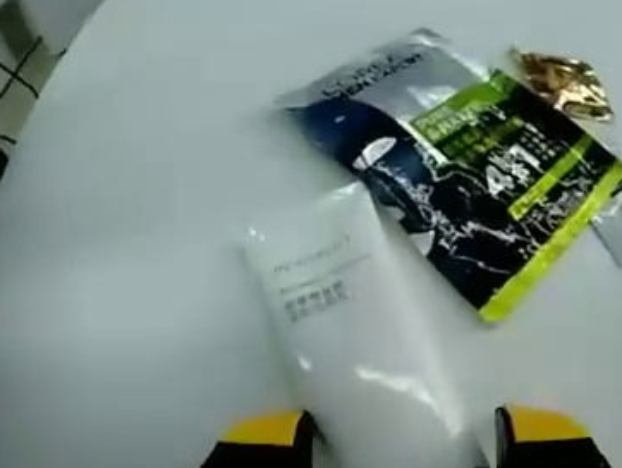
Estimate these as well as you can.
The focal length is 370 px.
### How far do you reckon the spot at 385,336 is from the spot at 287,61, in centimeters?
approx 18.0 cm

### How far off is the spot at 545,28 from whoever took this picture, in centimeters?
It's 20.7 cm away.

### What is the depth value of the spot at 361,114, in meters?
Depth: 0.180 m.

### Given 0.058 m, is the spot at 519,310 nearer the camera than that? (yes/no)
No

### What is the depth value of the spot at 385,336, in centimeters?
Its depth is about 12.6 cm.

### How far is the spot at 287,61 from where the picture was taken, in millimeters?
Looks like 218 mm.

